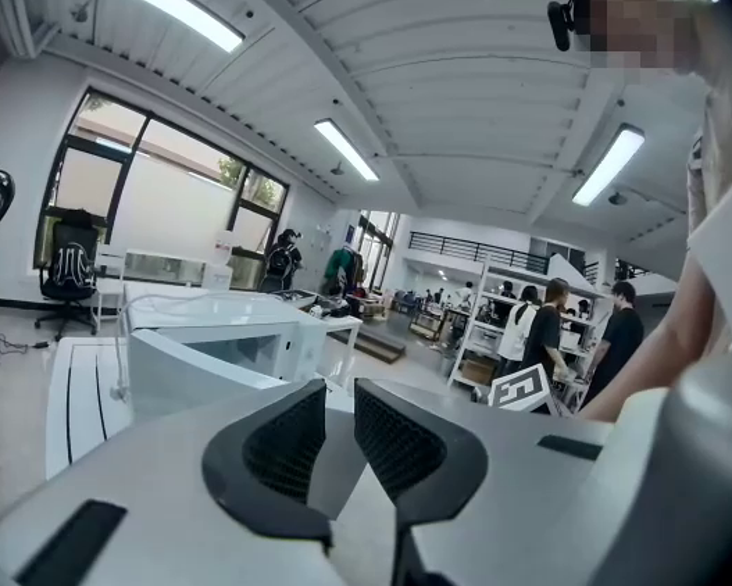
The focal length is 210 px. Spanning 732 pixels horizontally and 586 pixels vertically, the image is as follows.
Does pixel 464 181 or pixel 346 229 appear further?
pixel 346 229

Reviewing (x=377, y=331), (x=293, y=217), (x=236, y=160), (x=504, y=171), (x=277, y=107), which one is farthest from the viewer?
(x=377, y=331)

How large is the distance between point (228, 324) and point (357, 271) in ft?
15.76

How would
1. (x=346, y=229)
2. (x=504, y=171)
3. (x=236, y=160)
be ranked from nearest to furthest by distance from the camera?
(x=504, y=171)
(x=236, y=160)
(x=346, y=229)

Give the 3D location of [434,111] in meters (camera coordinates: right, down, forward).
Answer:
(0.710, -1.728, 1.588)

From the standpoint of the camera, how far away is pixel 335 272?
194.39 inches

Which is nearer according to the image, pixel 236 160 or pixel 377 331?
pixel 236 160

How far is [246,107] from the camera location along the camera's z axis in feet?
5.87

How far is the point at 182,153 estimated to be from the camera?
1.86 m

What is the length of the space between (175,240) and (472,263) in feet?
19.55

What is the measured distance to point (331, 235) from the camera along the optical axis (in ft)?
14.03

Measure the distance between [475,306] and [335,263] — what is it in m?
3.22

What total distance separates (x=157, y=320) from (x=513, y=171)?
3.25 m

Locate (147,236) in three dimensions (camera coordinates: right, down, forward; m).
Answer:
(-2.870, -0.706, 1.852)

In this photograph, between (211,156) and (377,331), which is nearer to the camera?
(211,156)

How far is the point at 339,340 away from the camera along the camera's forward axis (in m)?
3.66

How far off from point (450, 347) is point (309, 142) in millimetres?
4398

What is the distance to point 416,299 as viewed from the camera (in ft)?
16.70

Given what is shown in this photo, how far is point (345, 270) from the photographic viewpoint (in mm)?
4952

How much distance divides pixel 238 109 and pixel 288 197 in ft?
6.18

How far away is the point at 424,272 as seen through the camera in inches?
212.34

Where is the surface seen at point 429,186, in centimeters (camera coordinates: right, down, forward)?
(108.5, -173.0, 316.5)

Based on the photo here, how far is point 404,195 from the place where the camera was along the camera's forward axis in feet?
12.35
